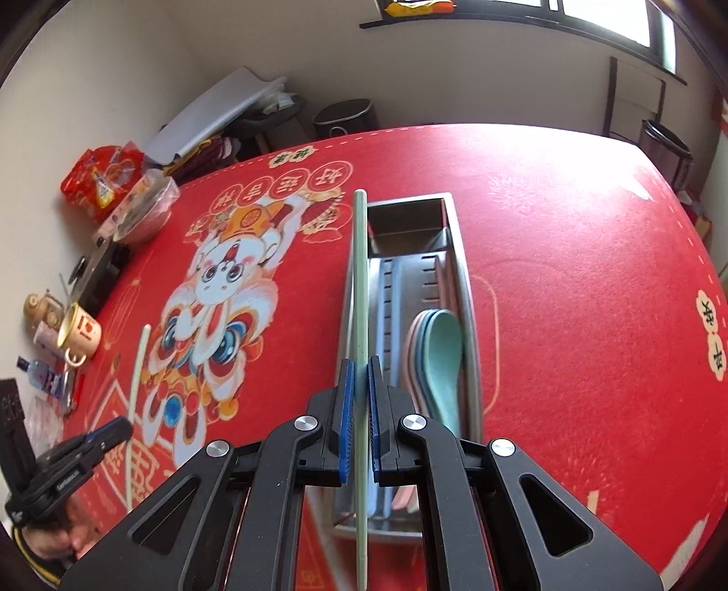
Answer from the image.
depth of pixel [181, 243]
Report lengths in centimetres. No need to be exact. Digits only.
43
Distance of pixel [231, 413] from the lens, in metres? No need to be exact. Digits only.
0.24
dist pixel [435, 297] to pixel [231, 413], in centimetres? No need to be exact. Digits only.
22
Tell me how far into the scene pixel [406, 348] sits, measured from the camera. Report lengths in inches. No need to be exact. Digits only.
8
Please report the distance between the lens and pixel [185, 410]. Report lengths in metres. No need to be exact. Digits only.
0.25
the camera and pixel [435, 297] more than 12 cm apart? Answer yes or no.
Yes
